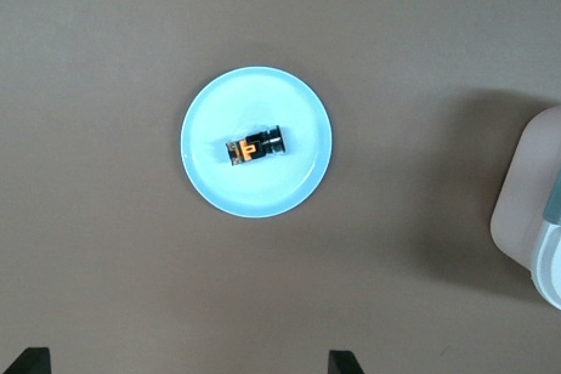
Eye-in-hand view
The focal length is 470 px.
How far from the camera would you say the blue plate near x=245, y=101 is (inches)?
~22.8 in
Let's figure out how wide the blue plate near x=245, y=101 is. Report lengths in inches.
~7.3 in
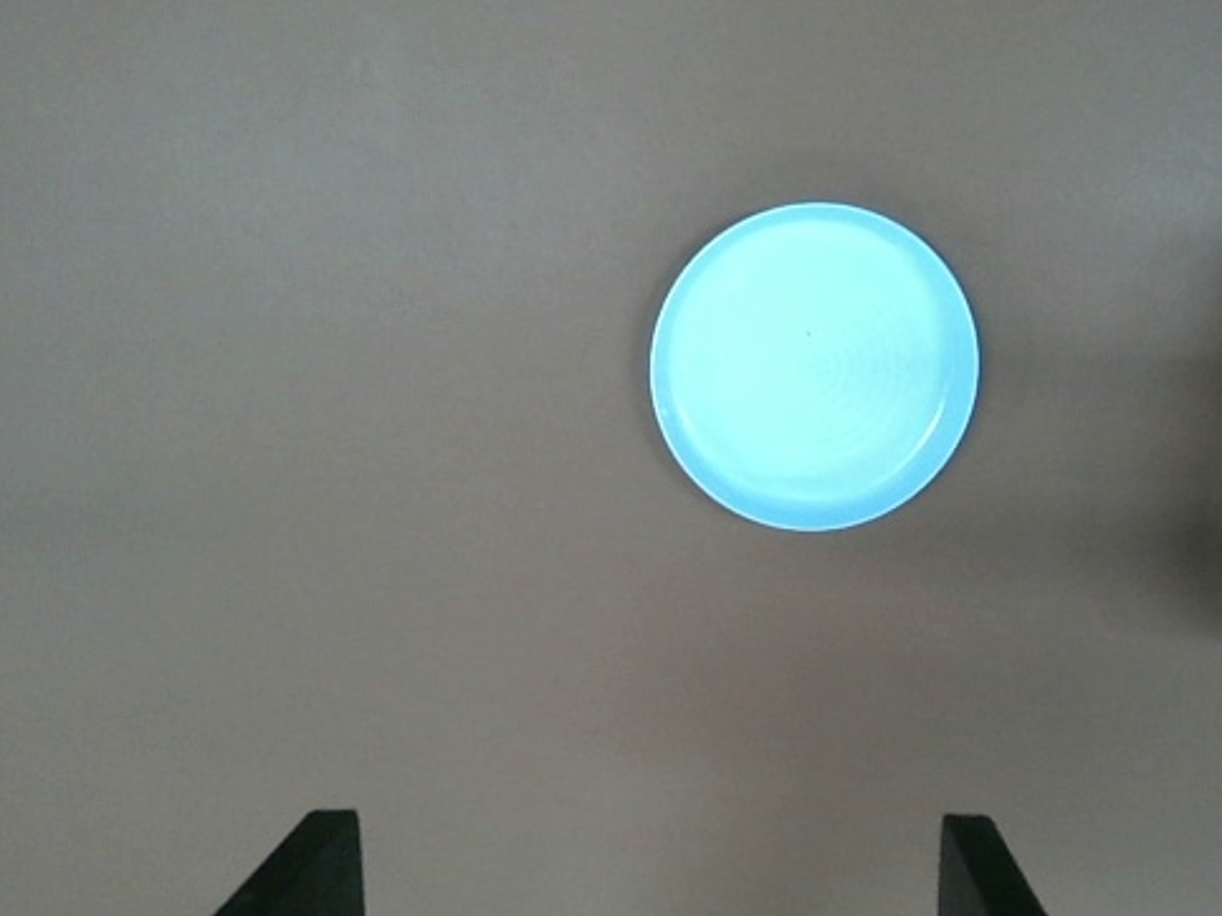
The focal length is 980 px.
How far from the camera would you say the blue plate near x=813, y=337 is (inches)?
~22.2 in
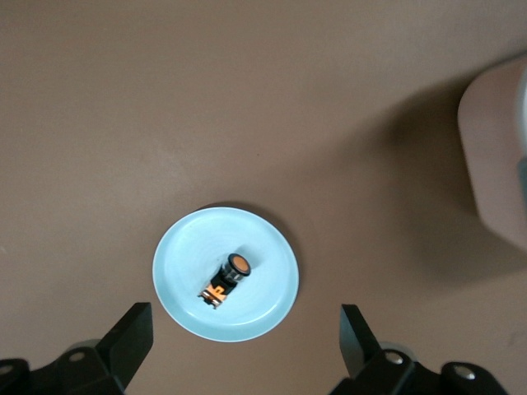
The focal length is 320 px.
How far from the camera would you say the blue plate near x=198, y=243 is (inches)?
~16.1 in
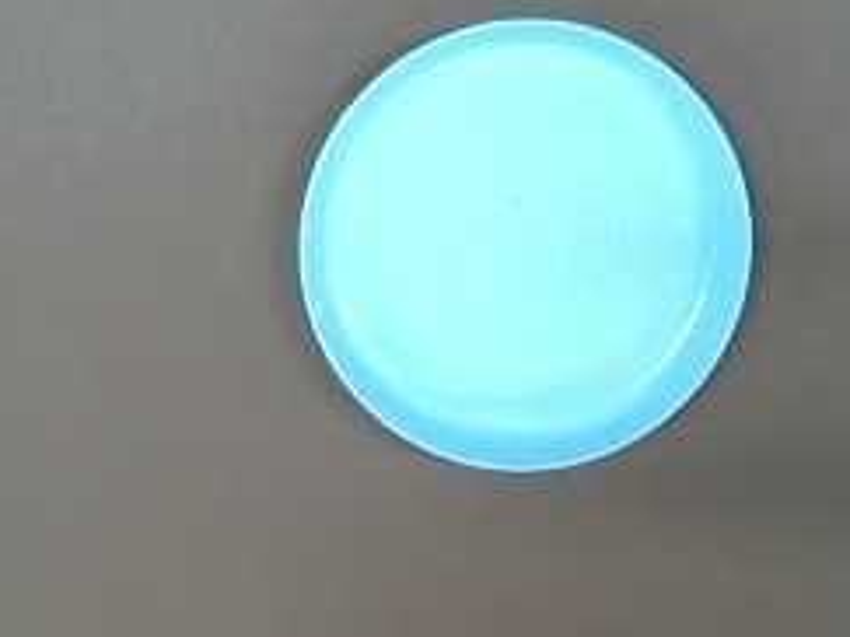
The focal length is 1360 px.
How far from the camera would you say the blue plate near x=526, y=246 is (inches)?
~22.4 in
